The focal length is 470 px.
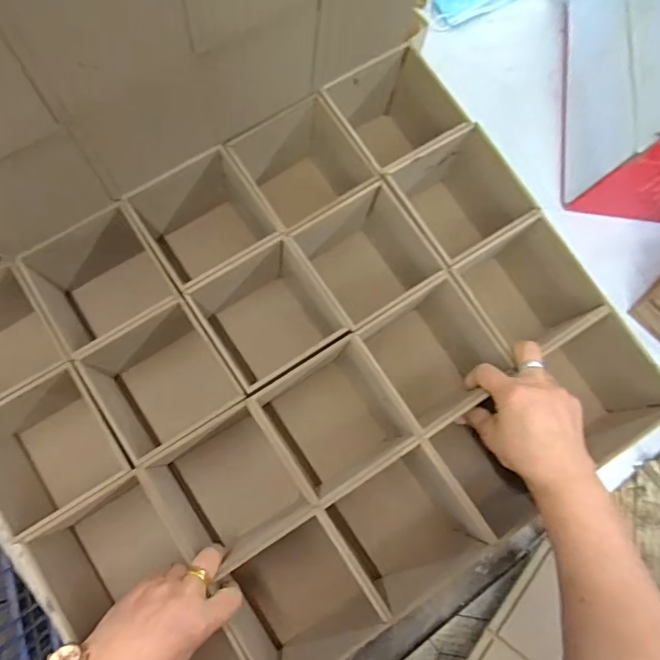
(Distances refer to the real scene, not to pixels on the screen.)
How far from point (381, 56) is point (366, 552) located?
0.506 metres

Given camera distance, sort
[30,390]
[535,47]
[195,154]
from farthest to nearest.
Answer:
[535,47]
[195,154]
[30,390]

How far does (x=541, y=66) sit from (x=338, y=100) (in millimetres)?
306

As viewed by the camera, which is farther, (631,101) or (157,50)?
(631,101)

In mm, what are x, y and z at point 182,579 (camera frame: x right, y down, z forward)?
(-118, 198, 349)

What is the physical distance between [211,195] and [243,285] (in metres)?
0.109

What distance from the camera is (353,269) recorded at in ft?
1.847

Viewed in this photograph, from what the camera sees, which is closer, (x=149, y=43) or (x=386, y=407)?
(x=149, y=43)

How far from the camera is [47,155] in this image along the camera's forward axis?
1.492 ft

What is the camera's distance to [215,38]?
35.6cm

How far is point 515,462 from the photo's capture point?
393 millimetres

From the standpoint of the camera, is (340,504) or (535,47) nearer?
(340,504)

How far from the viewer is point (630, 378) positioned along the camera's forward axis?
1.634ft

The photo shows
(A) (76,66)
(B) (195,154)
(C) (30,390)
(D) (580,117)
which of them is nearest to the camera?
(A) (76,66)

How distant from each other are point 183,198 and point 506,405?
0.378 metres

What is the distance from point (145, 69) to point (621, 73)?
0.469m

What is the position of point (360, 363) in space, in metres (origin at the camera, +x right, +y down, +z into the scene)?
(0.026, 0.032, 0.437)

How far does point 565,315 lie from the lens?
546 mm

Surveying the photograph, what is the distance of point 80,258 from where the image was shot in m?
0.462

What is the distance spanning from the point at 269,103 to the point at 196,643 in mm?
470

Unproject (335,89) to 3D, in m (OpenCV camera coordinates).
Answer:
(0.003, -0.242, 0.500)

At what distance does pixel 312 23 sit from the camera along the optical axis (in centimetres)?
41.0

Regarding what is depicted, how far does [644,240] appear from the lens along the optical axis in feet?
2.033
